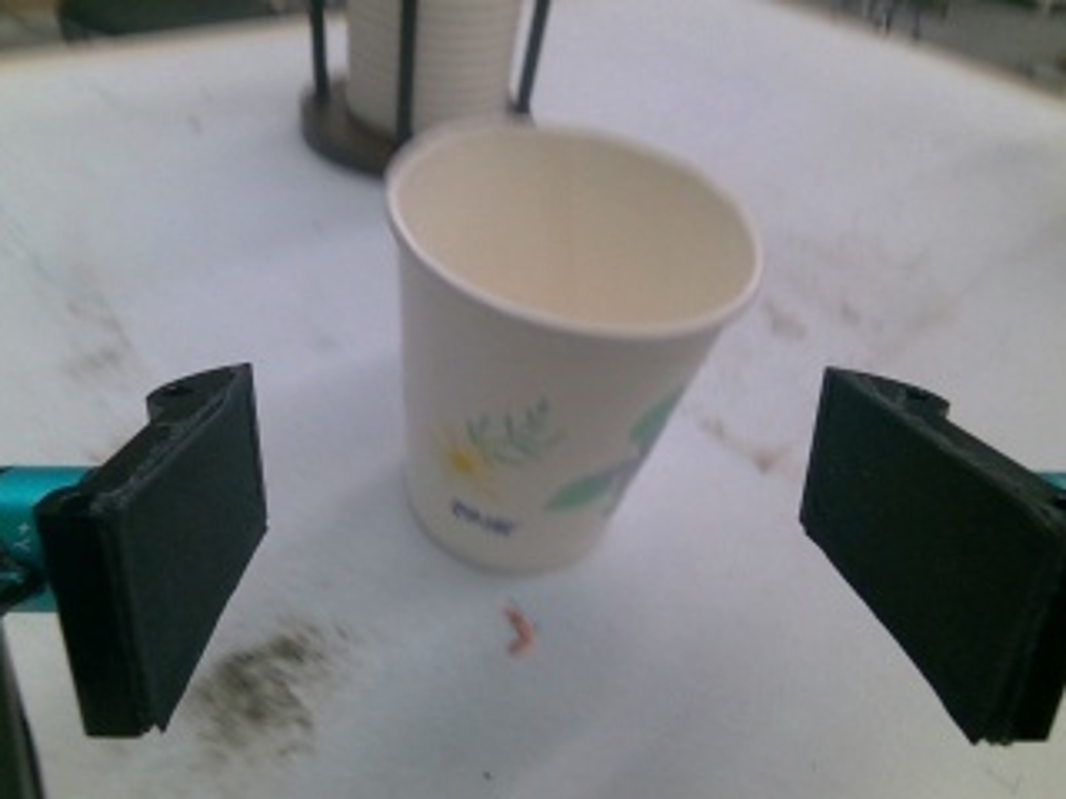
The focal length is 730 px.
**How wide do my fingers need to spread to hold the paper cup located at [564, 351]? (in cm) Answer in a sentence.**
The real width of the paper cup located at [564, 351] is roughly 5.6 cm.

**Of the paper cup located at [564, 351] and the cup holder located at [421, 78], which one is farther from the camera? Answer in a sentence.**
Between the cup holder located at [421, 78] and the paper cup located at [564, 351], the one lying at greater depth is the cup holder.

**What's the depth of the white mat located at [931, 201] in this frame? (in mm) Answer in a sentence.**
The distance between the lens and the white mat located at [931, 201] is 349 mm.

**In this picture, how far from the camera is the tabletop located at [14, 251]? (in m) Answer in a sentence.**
The tabletop located at [14, 251] is at a depth of 0.240 m.

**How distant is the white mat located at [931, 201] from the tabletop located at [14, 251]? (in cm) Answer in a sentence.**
The distance separating the tabletop located at [14, 251] and the white mat located at [931, 201] is roughly 39.5 cm.

